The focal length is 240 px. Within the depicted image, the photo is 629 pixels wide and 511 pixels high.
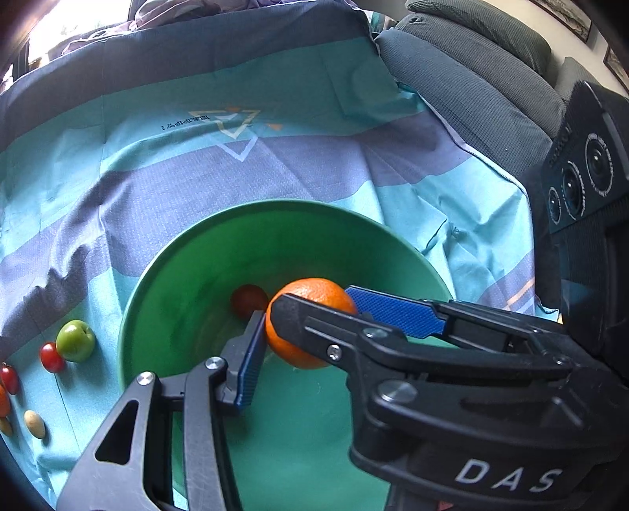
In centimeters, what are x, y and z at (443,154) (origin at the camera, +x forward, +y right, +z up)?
(45.1, 28.7, 23.1)

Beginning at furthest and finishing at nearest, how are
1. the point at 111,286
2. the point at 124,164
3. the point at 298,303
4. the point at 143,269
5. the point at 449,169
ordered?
the point at 449,169 → the point at 124,164 → the point at 143,269 → the point at 111,286 → the point at 298,303

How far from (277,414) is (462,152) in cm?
57.7

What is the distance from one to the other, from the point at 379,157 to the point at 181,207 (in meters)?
0.374

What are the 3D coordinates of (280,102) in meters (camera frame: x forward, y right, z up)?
(0.418, -0.073, 0.318)

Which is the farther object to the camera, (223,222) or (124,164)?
(124,164)

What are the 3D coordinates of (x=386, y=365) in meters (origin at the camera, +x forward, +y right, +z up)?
(0.052, 0.017, -0.026)

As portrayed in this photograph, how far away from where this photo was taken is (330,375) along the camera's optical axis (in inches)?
6.83

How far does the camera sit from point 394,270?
18.0 centimetres

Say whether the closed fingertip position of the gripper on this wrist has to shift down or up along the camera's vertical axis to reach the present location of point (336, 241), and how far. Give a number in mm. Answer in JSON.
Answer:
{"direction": "up", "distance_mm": 47}

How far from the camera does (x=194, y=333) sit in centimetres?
15.8

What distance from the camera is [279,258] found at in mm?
193

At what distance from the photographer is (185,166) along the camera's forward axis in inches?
10.36

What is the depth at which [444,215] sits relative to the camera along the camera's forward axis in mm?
365

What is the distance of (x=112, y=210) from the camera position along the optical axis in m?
0.184

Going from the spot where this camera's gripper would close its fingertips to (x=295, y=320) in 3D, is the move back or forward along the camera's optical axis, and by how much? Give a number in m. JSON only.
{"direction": "back", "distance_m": 0.043}

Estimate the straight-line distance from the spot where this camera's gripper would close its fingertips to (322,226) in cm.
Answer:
7.6

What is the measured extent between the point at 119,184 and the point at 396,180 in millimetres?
432

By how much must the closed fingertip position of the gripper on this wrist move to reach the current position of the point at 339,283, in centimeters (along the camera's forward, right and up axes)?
(7.6, 2.1, 1.2)

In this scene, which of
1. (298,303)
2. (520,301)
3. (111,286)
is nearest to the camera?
(298,303)

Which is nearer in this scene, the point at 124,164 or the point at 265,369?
the point at 265,369

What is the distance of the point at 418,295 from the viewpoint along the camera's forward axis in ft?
0.553

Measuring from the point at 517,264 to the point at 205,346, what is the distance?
49.0 cm

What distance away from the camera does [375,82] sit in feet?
1.414

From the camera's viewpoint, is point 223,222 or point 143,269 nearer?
point 223,222

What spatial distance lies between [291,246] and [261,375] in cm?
10.3

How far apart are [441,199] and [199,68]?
1.816ft
